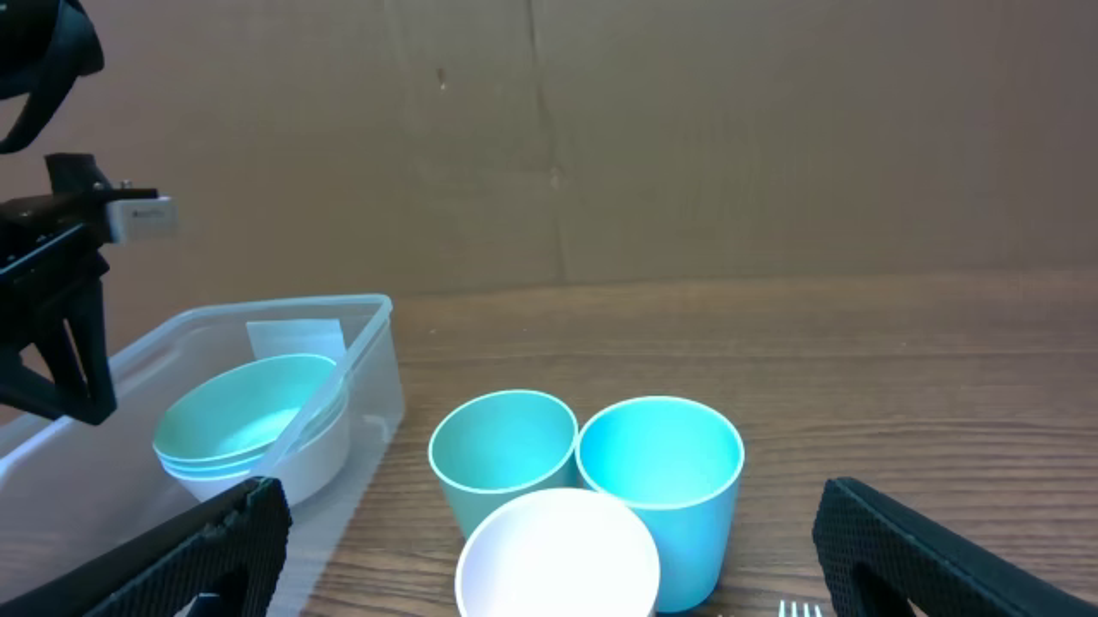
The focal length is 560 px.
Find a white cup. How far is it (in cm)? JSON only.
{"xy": [558, 556], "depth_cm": 22.3}
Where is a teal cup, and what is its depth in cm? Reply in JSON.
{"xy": [661, 455], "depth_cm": 29.6}
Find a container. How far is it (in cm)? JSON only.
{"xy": [90, 494], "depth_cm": 35.2}
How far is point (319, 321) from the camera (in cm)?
43.4
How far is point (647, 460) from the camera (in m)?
0.299
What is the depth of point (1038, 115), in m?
0.484
